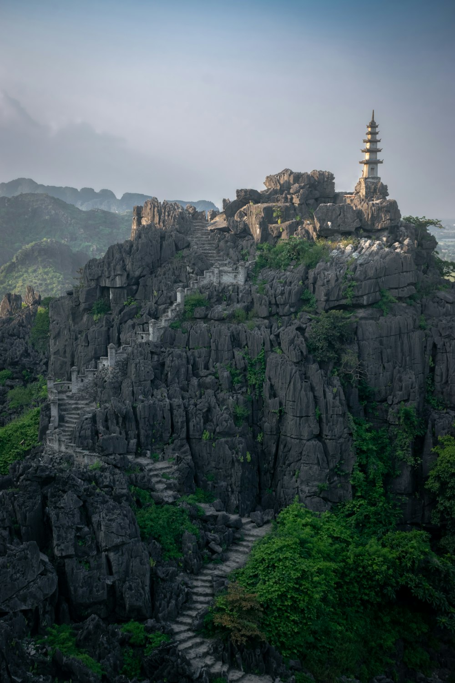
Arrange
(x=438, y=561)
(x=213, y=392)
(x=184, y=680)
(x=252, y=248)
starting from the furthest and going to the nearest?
(x=252, y=248) → (x=213, y=392) → (x=438, y=561) → (x=184, y=680)

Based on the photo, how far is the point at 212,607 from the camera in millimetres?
27781

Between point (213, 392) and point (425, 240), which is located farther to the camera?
point (425, 240)

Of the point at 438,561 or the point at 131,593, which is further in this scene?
the point at 438,561

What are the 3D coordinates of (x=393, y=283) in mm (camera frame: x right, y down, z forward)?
(10612, -3702, 43875)

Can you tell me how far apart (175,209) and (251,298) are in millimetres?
11291

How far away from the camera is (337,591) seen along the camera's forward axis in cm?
3120

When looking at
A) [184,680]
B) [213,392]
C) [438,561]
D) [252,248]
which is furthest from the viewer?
[252,248]

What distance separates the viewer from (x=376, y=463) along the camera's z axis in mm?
39594

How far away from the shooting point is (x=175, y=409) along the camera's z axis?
3869cm

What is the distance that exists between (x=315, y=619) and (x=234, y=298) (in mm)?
21528

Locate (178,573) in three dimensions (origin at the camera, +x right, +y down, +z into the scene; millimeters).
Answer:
(-2129, 10089, 29922)

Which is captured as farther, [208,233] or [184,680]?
[208,233]

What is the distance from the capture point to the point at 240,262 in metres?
46.6

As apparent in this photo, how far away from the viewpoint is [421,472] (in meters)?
41.4

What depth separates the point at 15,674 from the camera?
2081 centimetres

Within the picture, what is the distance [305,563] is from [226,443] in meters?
9.81

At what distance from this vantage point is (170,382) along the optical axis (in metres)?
40.6

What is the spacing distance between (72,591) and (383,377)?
919 inches

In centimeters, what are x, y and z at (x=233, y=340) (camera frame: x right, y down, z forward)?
(35, -4, 4203)

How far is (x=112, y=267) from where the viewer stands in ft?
154

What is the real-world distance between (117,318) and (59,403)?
767 centimetres

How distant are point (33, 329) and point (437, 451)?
3224 cm
